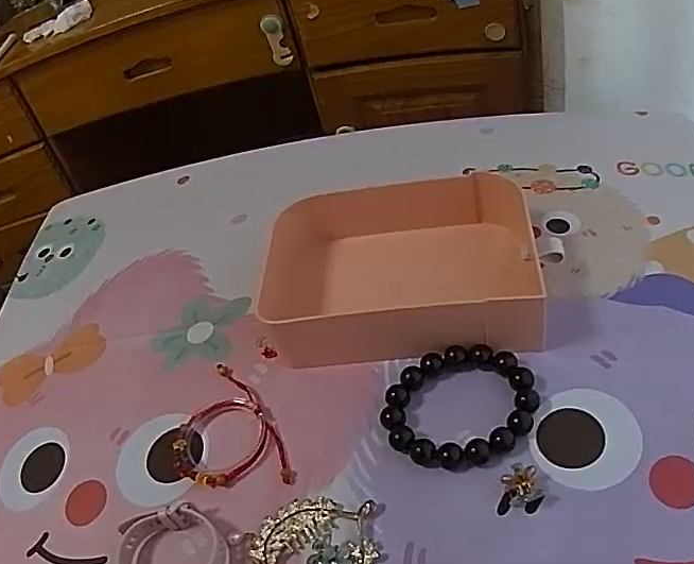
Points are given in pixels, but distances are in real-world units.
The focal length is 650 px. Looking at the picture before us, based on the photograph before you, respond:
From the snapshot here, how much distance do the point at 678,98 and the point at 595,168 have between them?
0.530 feet

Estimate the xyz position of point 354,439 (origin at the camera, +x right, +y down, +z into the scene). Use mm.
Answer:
(5, 93, 375)

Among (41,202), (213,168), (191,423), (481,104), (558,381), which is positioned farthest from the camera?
(41,202)

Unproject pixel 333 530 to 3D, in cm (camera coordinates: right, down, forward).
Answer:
(-0.8, 13.4, 33.4)

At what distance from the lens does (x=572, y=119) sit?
1.905ft

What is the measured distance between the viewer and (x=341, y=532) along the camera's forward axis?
13.07 inches

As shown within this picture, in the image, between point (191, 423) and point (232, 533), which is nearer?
point (232, 533)

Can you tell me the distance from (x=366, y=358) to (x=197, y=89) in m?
0.781

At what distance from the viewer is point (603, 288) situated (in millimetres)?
421

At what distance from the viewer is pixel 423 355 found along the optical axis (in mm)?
405

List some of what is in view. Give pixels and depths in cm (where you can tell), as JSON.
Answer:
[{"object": "small brooch", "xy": [521, 489], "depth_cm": 32.0}, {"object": "red cord bracelet", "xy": [235, 436]}, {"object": "empty peach tray", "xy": [415, 335], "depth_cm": 39.4}, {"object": "black bead bracelet", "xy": [460, 406]}]

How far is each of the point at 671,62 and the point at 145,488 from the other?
1.967ft

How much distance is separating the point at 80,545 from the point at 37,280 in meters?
0.308

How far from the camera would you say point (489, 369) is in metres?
0.388

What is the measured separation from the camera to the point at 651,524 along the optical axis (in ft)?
0.977

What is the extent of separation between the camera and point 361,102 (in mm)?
1050

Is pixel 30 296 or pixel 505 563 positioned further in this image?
pixel 30 296

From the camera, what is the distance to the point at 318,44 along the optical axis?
0.979 m
